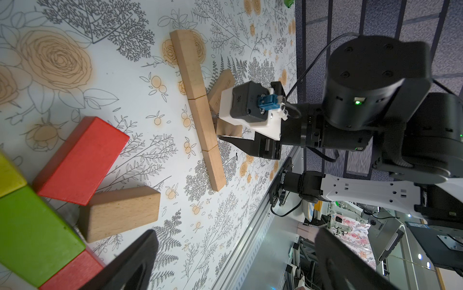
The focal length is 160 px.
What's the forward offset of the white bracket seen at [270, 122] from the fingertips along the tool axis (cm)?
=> Approx. 11.1 centimeters.
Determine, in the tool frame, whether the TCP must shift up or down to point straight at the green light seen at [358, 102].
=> The gripper should go up.
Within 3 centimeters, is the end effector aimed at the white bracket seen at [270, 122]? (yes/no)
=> No.
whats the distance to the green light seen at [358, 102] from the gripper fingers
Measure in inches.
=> Looks like 5.8 inches.
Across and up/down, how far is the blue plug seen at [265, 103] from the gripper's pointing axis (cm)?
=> Shift 3.0 centimeters to the right and 5.1 centimeters up.
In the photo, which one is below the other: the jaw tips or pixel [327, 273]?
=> In the photo, pixel [327, 273] is below the jaw tips.
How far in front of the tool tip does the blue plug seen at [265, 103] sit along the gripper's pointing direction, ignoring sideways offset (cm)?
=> Looks like 9.0 centimeters.
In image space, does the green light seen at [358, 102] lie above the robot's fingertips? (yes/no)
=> Yes.
